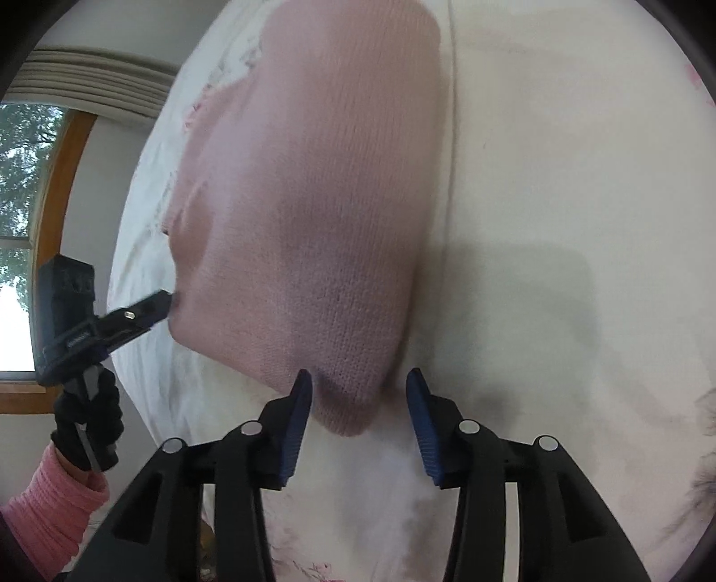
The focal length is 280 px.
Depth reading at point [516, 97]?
About 9.7 cm.
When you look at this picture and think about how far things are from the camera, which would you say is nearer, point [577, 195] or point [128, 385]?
Point [577, 195].
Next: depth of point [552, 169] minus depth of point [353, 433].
About -4.3 cm.
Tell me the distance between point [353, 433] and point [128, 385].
About 55.6 cm.
